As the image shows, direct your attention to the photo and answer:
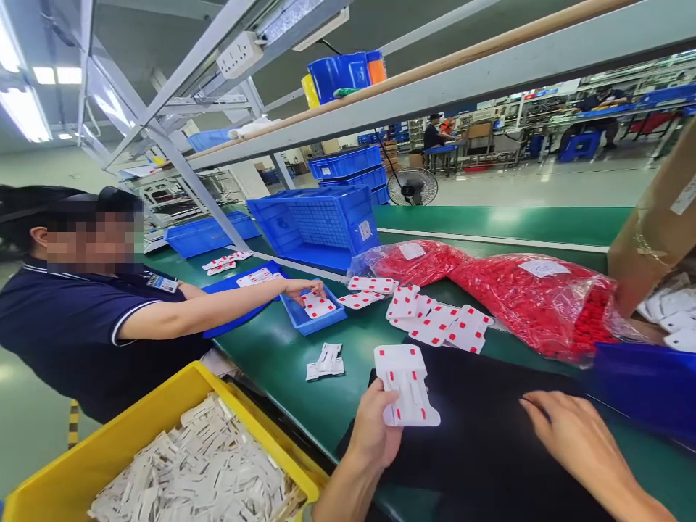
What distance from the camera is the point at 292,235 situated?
1.057m

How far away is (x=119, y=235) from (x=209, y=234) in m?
0.679

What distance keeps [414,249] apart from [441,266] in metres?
0.100

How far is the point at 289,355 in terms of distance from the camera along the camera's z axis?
53.4cm

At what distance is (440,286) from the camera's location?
0.679 meters

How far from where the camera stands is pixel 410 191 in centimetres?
147.6

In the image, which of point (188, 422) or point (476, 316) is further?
point (188, 422)

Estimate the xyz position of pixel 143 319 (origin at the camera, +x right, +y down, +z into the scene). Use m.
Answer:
(-0.390, 0.149, 0.419)

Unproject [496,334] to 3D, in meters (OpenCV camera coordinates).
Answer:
(0.309, 0.203, 0.476)

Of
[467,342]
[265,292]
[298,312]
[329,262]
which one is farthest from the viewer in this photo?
[329,262]

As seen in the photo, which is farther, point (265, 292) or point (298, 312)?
point (298, 312)

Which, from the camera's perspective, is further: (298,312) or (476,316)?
(298,312)

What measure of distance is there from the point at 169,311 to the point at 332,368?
355 millimetres

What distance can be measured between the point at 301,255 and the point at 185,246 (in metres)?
0.745

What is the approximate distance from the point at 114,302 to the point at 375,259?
58.0cm

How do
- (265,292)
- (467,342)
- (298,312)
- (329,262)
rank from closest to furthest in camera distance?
(467,342), (265,292), (298,312), (329,262)

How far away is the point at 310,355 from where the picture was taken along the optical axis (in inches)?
20.67

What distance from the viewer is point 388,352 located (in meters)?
0.357

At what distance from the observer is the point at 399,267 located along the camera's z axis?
67.9 cm

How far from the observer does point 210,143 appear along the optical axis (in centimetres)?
75.0

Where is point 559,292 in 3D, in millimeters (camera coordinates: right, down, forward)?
(381, 76, 416)

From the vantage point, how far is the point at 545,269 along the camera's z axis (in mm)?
480

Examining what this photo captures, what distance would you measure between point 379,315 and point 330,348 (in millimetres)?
158
